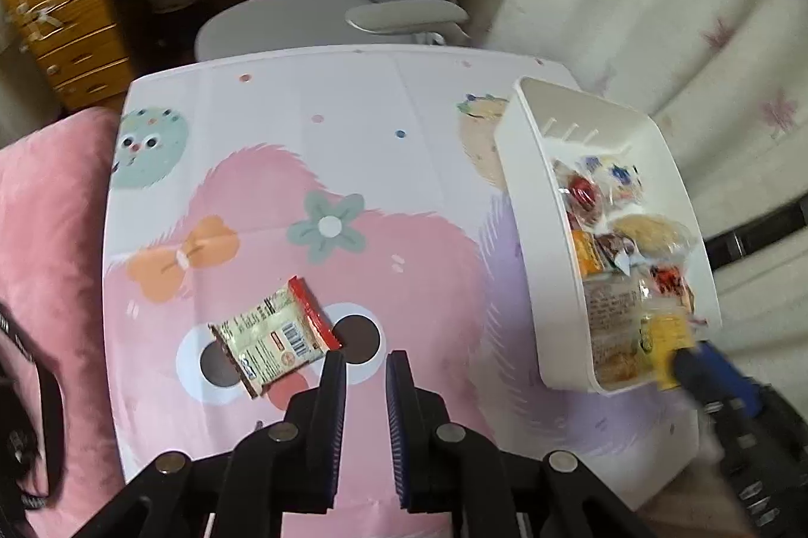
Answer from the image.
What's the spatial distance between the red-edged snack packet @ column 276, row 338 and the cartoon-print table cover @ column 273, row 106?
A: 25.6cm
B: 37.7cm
A
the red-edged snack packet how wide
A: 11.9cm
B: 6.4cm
B
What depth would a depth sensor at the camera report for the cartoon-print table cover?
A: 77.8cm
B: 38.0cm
B
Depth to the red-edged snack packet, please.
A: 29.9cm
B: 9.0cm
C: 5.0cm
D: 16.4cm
A
